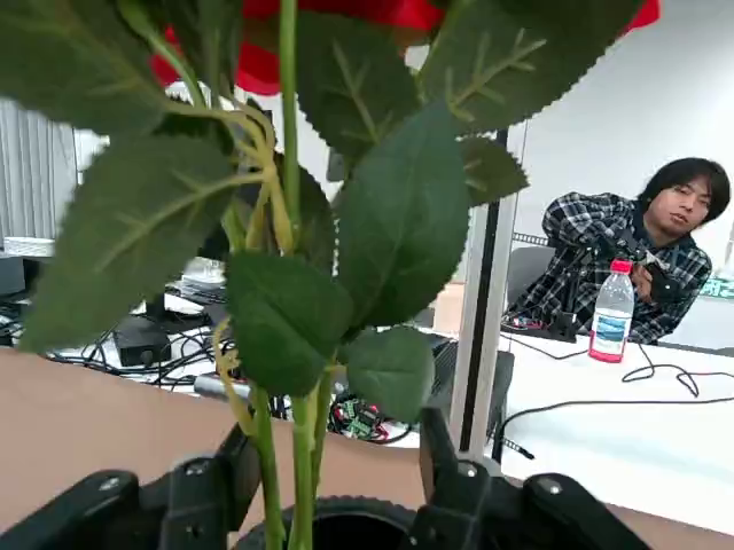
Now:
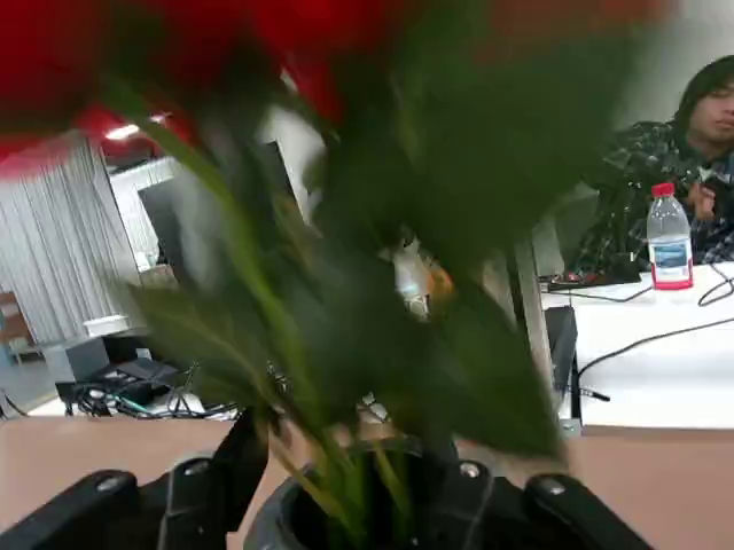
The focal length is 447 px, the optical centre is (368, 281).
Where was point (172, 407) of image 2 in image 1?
[86, 354]
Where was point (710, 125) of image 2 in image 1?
[666, 215]
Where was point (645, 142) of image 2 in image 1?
[607, 213]
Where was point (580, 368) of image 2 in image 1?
[507, 416]
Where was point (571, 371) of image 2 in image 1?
[498, 418]
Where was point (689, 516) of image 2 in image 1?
out of view
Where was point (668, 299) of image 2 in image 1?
[597, 368]
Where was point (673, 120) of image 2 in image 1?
[637, 200]
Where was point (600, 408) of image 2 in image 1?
[520, 461]
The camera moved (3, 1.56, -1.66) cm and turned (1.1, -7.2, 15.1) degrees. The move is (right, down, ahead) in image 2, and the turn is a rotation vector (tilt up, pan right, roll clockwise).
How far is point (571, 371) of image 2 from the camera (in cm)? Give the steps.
In image 1: (498, 418)
Lens distortion: small
Corrected for the turn = (498, 418) rotated by (-1.1, 7.2, -15.1) degrees = (597, 386)
Disparity in x = 597 - 571 = 26 px
Pixels from centre = 597 - 368 = 229 px
Depth = (focal length * move right - pixels from centre * move ahead) / disparity = (447 * 3 - 229 * (-1.66)) / 26 = (1341 - (-380.14)) / 26 = 1721.14 / 26 = 66.2 cm
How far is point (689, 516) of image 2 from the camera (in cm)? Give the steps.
In image 1: out of view, so can't triangulate
Depth by eye ≈ 35.5 cm
